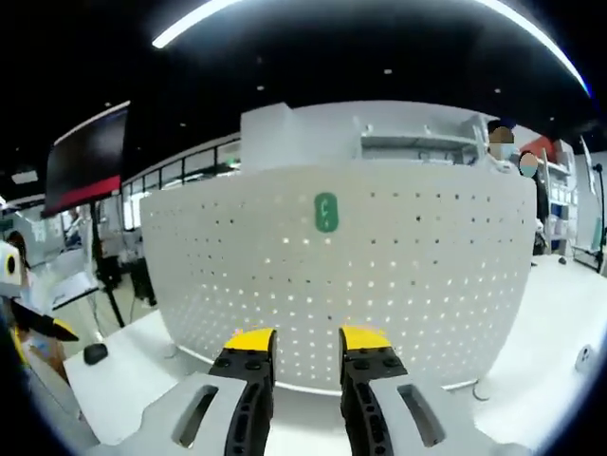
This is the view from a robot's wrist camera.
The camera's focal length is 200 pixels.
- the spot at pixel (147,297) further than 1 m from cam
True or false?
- true
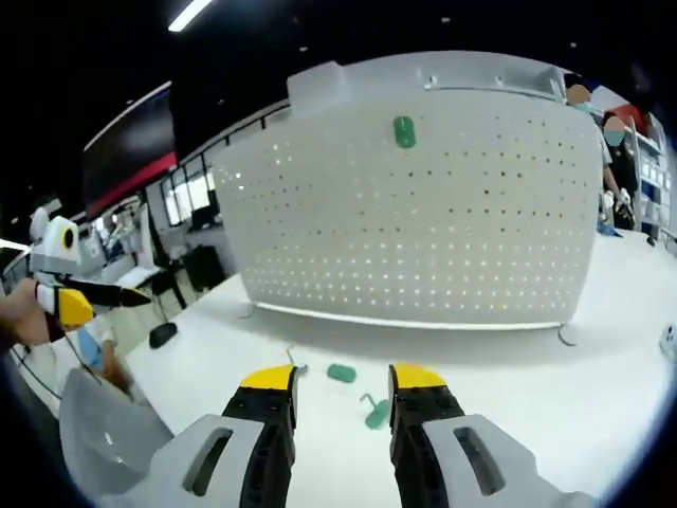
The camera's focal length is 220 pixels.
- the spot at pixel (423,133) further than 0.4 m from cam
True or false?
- false
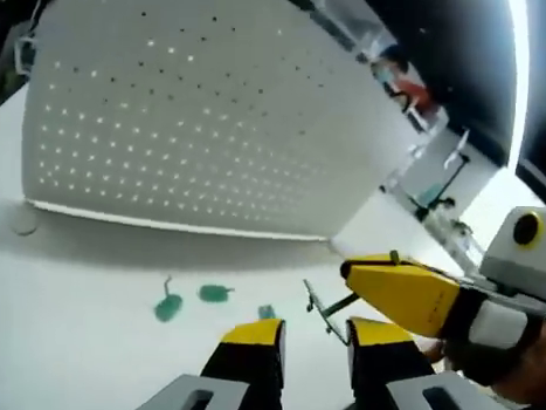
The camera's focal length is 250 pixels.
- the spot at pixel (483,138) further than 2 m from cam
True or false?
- true
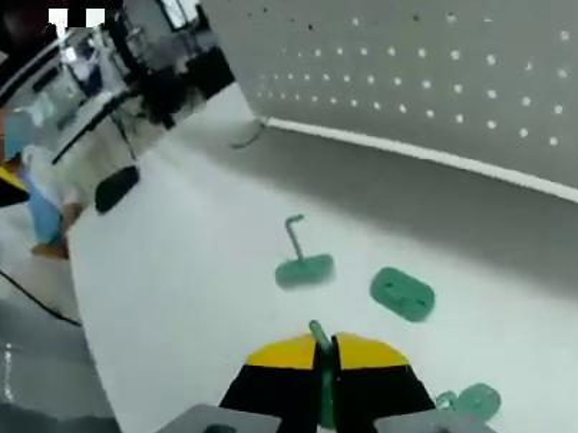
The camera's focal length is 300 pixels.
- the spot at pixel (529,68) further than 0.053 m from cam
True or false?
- true
